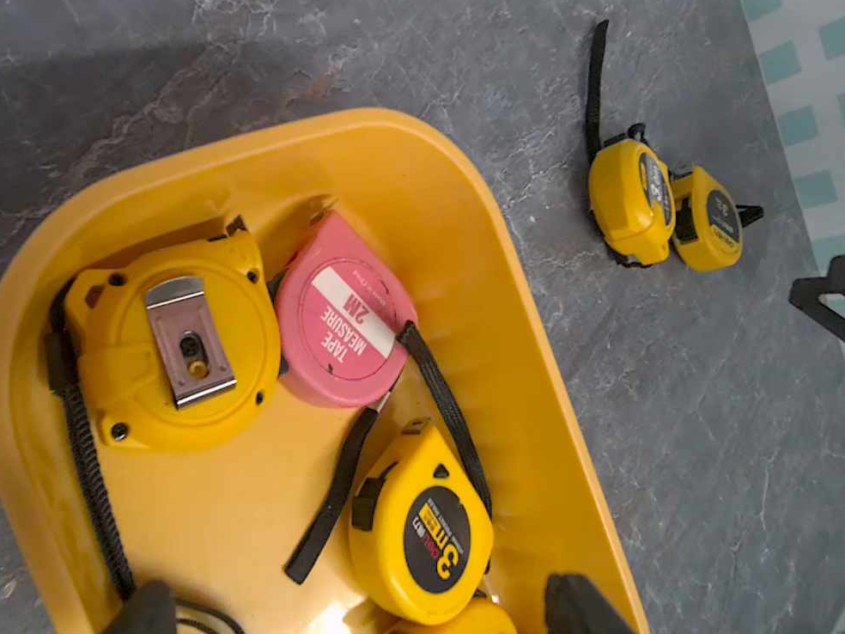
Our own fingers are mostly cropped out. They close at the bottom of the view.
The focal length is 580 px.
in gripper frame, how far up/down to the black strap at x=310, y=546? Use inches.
3.4 in down
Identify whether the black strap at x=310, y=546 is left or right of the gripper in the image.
left
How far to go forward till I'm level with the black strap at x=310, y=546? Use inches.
3.4 in
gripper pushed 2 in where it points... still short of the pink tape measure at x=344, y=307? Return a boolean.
true
